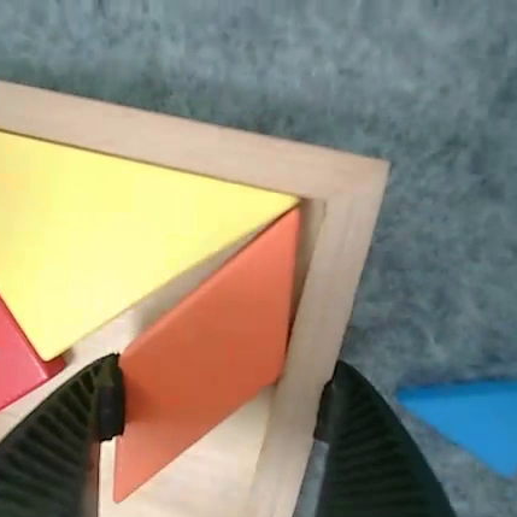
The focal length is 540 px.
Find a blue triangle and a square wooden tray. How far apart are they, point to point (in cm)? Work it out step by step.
Blue triangle: at (500, 416), depth ≈ 13.4 cm
Square wooden tray: at (116, 131), depth ≈ 11.5 cm
Gap in the image plane ≈ 11.2 cm
Depth gap = 13.4 - 11.5 = 1.9 cm
Straight-line distance = √(gap in the image plane² + depth gap²) = √(11.2² + 1.9²) = 11.4 cm
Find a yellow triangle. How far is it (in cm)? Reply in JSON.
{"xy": [77, 229], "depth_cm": 12.3}
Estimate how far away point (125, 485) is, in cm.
13.3
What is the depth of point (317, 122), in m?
0.130
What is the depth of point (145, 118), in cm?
11.4
